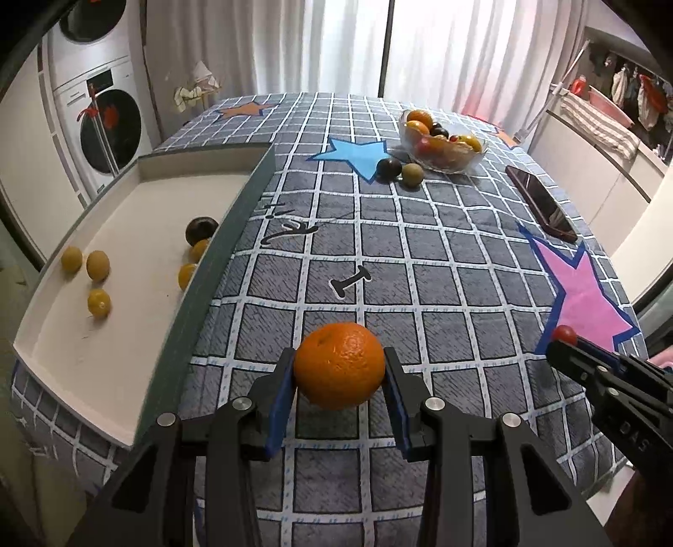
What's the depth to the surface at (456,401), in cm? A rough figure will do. 13 cm.
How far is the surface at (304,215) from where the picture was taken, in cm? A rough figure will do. 22 cm.
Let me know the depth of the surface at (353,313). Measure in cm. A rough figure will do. 17 cm.
